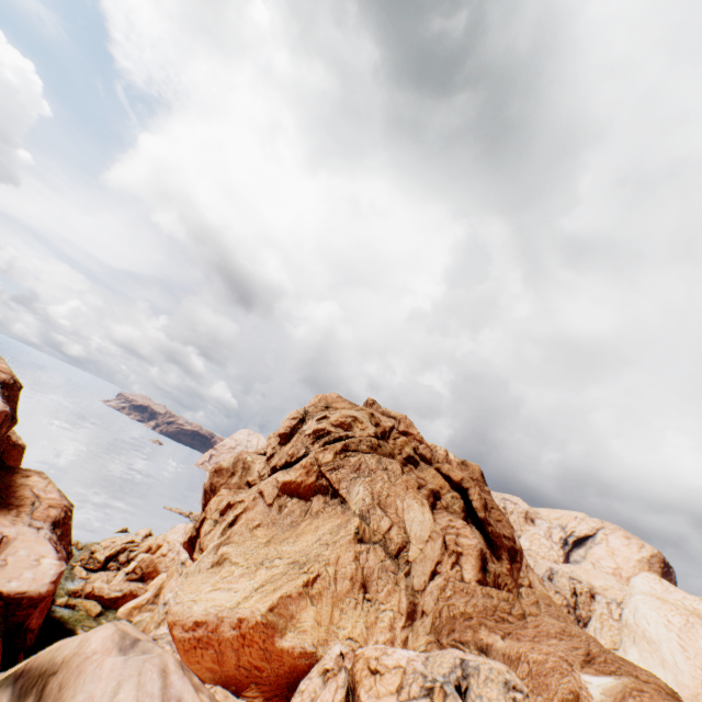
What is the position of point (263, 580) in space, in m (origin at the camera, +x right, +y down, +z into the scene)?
(-6.45, 16.99, 25.95)

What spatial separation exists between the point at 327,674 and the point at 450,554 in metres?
14.9

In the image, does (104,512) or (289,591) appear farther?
(104,512)

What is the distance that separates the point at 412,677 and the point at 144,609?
150ft

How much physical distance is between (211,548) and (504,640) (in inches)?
875

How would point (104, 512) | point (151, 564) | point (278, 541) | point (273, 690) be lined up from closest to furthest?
point (273, 690)
point (278, 541)
point (151, 564)
point (104, 512)

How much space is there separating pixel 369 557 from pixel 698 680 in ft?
73.9

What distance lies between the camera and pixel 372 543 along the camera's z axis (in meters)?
28.9

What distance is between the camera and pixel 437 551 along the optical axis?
31188 mm

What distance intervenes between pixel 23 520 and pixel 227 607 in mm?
21469

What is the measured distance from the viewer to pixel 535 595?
95.7 ft

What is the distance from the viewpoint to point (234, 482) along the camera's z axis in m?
47.3

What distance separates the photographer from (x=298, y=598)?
81.1ft

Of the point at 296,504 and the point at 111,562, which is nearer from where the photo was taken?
the point at 296,504

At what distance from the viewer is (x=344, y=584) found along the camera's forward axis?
26.1 m

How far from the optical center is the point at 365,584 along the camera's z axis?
26.8 meters

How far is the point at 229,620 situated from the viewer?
77.4ft

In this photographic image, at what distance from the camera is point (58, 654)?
5.29 feet

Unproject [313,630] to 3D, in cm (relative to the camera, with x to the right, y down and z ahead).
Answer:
(-257, 1898, 2386)

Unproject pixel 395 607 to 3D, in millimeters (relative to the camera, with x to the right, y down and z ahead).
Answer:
(3334, 19223, 26344)

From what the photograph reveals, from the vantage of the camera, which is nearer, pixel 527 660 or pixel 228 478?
pixel 527 660

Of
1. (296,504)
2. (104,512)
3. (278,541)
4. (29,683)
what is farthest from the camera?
(104,512)

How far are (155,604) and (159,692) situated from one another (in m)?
63.8
